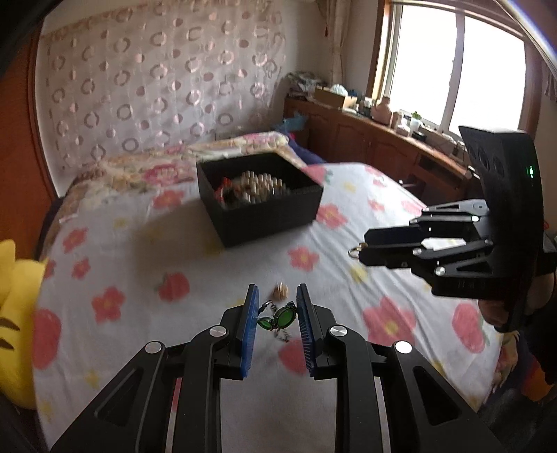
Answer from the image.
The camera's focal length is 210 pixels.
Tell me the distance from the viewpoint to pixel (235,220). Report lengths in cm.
21.4 centimeters
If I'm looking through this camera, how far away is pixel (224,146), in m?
1.189 meters
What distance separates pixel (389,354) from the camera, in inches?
2.6 inches
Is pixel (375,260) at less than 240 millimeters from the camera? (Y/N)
Y
